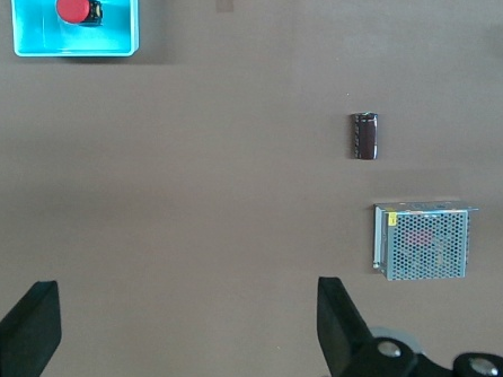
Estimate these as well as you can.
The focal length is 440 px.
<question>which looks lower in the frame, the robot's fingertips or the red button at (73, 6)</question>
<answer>The robot's fingertips.</answer>
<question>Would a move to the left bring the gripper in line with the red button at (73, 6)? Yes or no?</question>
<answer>Yes.</answer>
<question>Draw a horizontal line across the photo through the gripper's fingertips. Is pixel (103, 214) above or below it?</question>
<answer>Above.</answer>
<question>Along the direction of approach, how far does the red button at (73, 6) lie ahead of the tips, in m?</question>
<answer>Approximately 0.358 metres.</answer>
